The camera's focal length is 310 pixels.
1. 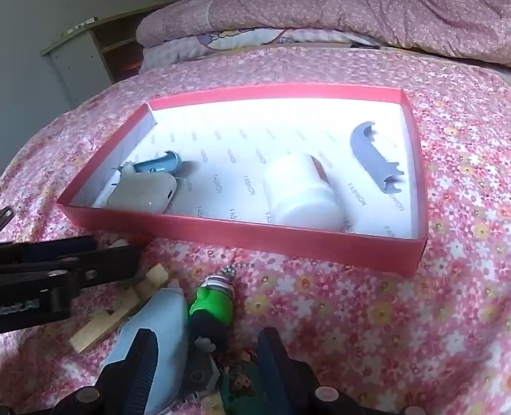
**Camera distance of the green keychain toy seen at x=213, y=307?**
14.9 centimetres

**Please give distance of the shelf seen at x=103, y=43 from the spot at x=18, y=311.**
161.1 centimetres

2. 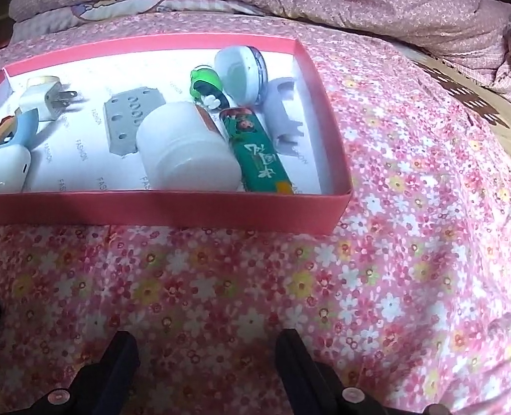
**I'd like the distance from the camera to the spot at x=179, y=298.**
12.5 centimetres

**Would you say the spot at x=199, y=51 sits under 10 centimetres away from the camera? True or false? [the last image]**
False

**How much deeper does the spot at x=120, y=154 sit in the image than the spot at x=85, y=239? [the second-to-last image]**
11.3 centimetres

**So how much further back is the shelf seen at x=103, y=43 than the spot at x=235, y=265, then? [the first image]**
107.3 centimetres

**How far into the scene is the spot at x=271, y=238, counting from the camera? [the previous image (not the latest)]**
17.4 centimetres

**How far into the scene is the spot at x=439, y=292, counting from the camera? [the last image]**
12.5 centimetres

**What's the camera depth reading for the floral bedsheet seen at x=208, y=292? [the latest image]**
12.8 centimetres

